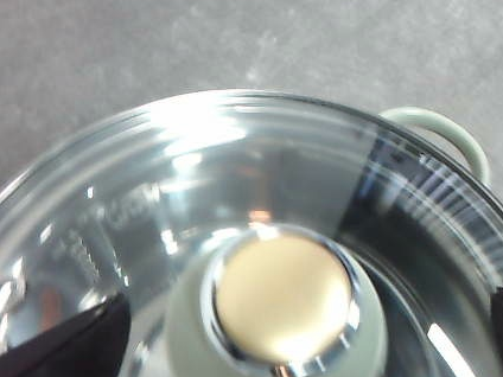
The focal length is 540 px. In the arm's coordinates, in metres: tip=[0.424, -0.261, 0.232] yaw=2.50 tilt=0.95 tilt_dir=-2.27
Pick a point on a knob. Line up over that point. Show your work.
Knob: pixel (279, 344)
Going straight down, the gripper lands at: (305, 336)
Offset right in the image ≈ -0.008 m
Offset up in the image ≈ -0.003 m
Image right, in the arm's axes = (cos(yaw), sin(yaw)) = (cos(2.50), sin(2.50)) = (-0.801, 0.598)
Image up, in the arm's axes = (-sin(yaw), cos(yaw)) = (-0.598, -0.801)
Move = offset right · image right + offset up · image up = -0.008 · (-0.801, 0.598) + (-0.003) · (-0.598, -0.801) = (0.008, -0.002) m
Target = tip + move = (0.424, -0.261) + (0.008, -0.002) = (0.432, -0.263) m
Length of the move = √(0.008² + (-0.002)²) = 0.008 m
Already lined up (within 0.02 m)? 0.008 < 0.02, so yes
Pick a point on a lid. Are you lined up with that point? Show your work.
Lid: pixel (279, 211)
Going straight down, the gripper lands at: (305, 336)
Offset right in the image ≈ -0.008 m
Offset up in the image ≈ 0.100 m
Image right, in the arm's axes = (cos(yaw), sin(yaw)) = (cos(2.50), sin(2.50)) = (-0.801, 0.598)
Image up, in the arm's axes = (-sin(yaw), cos(yaw)) = (-0.598, -0.801)
Move = offset right · image right + offset up · image up = -0.008 · (-0.801, 0.598) + 0.100 · (-0.598, -0.801) = (-0.053, -0.085) m
Target = tip + move = (0.424, -0.261) + (-0.053, -0.085) = (0.371, -0.346) m
Length of the move = √((-0.053)² + (-0.085)²) = 0.100 m
Lined up (within 0.02 m)? 0.100 ≥ 0.02, so no
